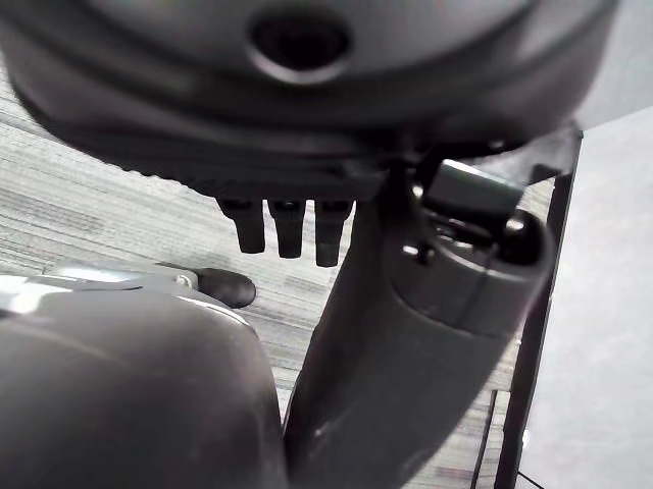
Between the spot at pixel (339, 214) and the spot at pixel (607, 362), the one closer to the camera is the spot at pixel (339, 214).
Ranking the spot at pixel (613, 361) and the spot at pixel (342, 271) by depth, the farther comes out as the spot at pixel (613, 361).
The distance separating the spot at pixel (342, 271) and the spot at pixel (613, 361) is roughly 77.2 cm.
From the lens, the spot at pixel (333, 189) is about 6.8 cm away.
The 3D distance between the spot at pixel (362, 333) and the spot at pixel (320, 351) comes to 2.1 cm.
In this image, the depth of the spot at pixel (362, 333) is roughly 6.6 cm.
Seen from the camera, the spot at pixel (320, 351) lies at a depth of 8.2 cm.
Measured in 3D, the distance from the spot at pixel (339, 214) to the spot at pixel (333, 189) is 6.1 cm.
